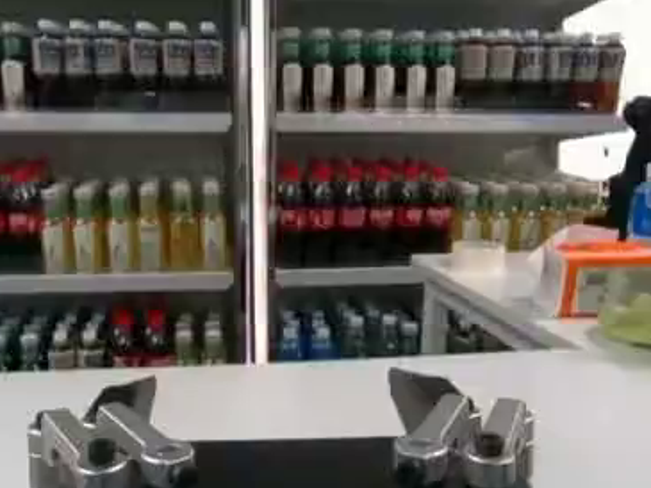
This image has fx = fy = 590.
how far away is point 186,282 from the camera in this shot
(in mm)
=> It's about 1315 mm away.
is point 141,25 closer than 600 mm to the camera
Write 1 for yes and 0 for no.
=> 0
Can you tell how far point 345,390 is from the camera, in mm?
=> Roughly 565 mm from the viewpoint.
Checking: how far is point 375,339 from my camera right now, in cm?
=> That's 144.9 cm.
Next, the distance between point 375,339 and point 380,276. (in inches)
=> I get 6.4 in.
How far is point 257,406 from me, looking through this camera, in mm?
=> The depth is 523 mm.
